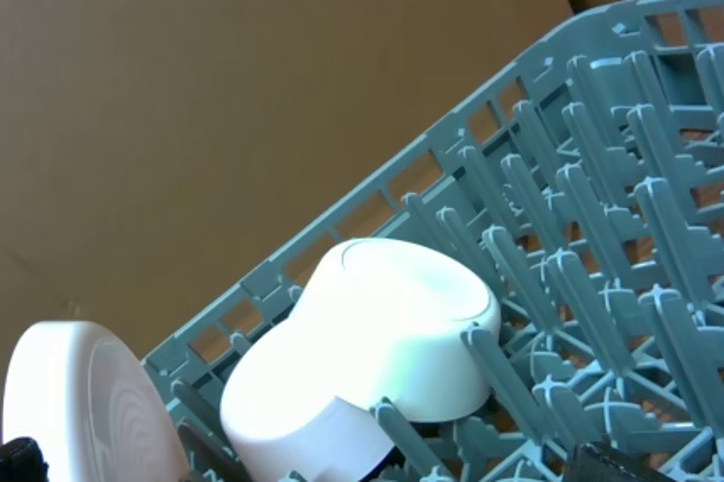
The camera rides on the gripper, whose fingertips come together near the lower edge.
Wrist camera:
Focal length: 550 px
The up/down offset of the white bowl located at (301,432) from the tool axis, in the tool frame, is 4.5 inches down.
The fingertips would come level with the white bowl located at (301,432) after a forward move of 5.5 inches.
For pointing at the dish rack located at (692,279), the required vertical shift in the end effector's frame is down.
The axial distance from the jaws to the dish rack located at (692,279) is 6.7 inches.
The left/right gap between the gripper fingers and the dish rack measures 7.4 inches right.
